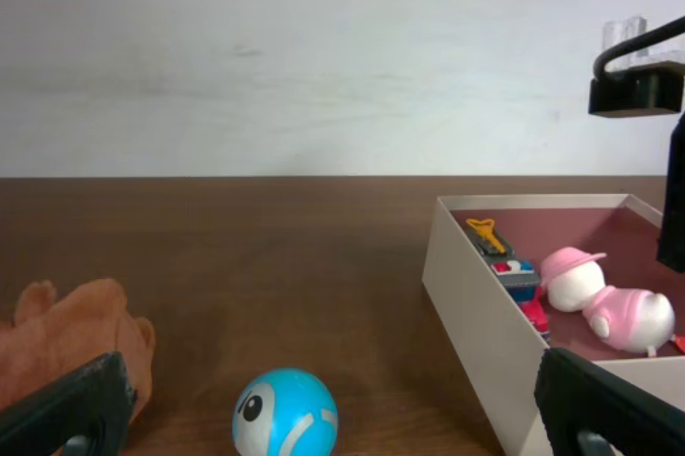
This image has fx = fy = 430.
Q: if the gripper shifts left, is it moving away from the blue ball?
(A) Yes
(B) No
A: (B) No
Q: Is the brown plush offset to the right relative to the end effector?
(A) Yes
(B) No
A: (B) No
